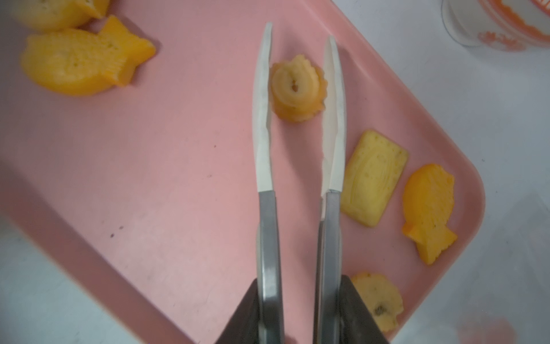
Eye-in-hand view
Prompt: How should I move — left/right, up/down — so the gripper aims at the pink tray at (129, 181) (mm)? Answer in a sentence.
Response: 107 millimeters left and 31 millimeters up should do it.

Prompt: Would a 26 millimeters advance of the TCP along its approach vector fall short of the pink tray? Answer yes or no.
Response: yes

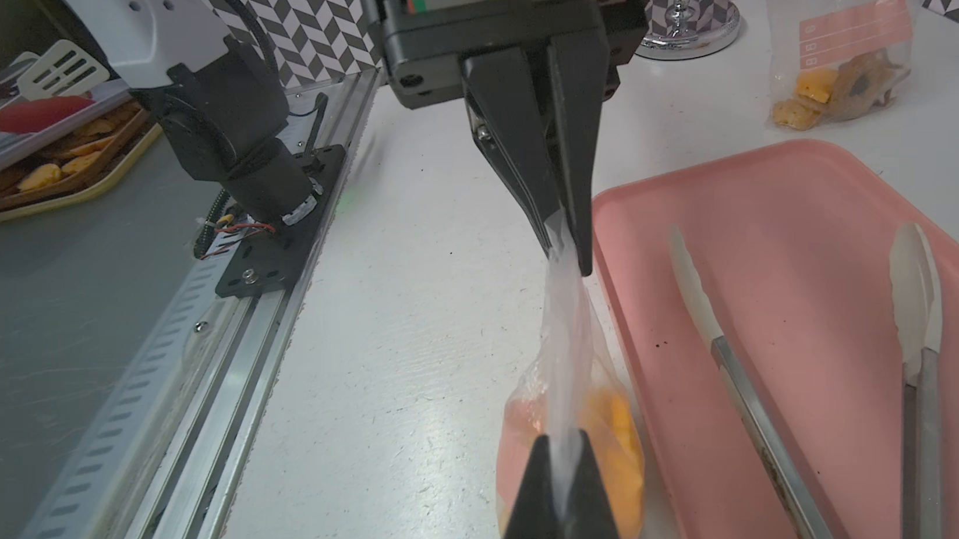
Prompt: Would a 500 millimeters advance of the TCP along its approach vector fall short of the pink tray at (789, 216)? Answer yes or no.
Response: no

